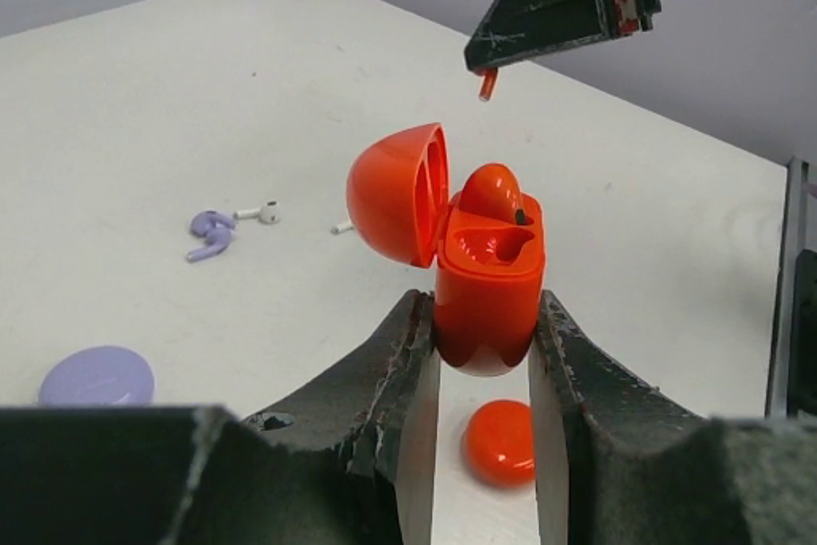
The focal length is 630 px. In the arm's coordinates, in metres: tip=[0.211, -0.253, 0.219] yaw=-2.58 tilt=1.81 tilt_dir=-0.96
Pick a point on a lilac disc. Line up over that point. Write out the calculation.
Lilac disc: pixel (97, 375)
Spot straight below the gripper: (485, 305)
Error right in the image ≈ -0.163 m
Error up in the image ≈ 0.093 m (measured parallel to the ground, though from here the point appears below the landing spot)
Image right, in the arm's axes = (cos(yaw), sin(yaw)) = (cos(-2.58), sin(-2.58)) = (-0.846, -0.533)
Image up, in the arm's axes = (-sin(yaw), cos(yaw)) = (0.533, -0.846)
Move = error right × image right + error up × image up = -0.163 × (-0.846, -0.533) + 0.093 × (0.533, -0.846) = (0.187, 0.008) m
New position = tip + move = (0.211, -0.253) + (0.187, 0.008) = (0.398, -0.245) m
Length of the move = √(0.187² + 0.008²) = 0.187 m
Already lined up (within 0.02 m)? 0.187 ≥ 0.02, so no
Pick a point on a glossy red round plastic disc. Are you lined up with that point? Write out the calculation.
Glossy red round plastic disc: pixel (501, 434)
Spot straight below the gripper: (485, 305)
Error right in the image ≈ 0.045 m
Error up in the image ≈ 0.094 m (measured parallel to the ground, though from here the point appears below the landing spot)
Image right, in the arm's axes = (cos(yaw), sin(yaw)) = (cos(-2.58), sin(-2.58)) = (-0.846, -0.533)
Image up, in the arm's axes = (-sin(yaw), cos(yaw)) = (0.533, -0.846)
Move = error right × image right + error up × image up = 0.045 × (-0.846, -0.533) + 0.094 × (0.533, -0.846) = (0.012, -0.104) m
New position = tip + move = (0.211, -0.253) + (0.012, -0.104) = (0.223, -0.357) m
Length of the move = √(0.012² + (-0.104)²) = 0.105 m
Lined up (within 0.02 m)? 0.105 ≥ 0.02, so no
